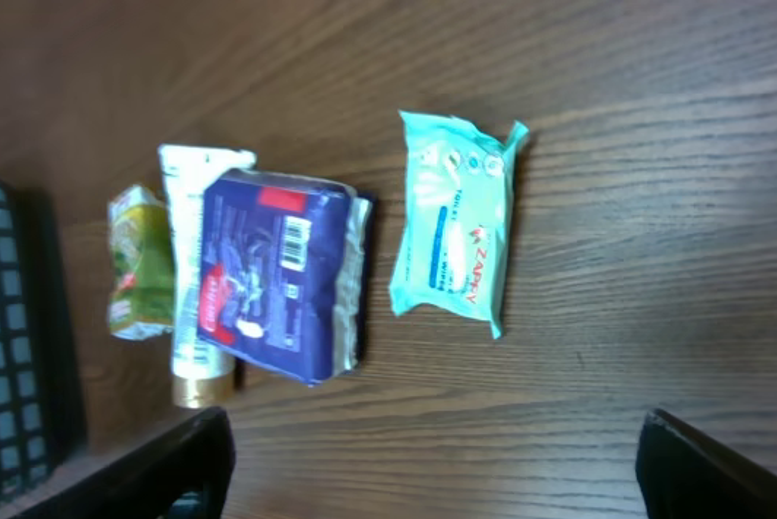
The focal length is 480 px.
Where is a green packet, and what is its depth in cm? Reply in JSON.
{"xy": [139, 231], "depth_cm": 39.9}
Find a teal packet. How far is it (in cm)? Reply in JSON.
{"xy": [452, 263], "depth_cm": 27.9}
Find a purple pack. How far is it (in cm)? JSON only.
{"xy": [285, 221], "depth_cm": 29.9}
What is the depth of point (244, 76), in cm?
38.8
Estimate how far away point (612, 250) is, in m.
0.262
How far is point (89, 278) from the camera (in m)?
0.525
